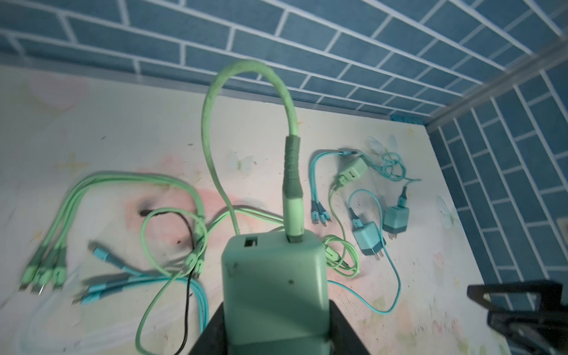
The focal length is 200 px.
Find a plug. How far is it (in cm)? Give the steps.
Position in the image: (356, 168)
Endpoints: (340, 183), (364, 161)
Size in pixels = √((364 − 340)² + (183 − 161)²) = 33 px
Physical size ≈ 5.8 cm
Depth = focal length × physical size / size in pixels = 200 × 5.8 / 33 = 35.2 cm
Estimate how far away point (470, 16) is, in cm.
31.8
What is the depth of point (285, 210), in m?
0.08
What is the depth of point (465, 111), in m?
0.56
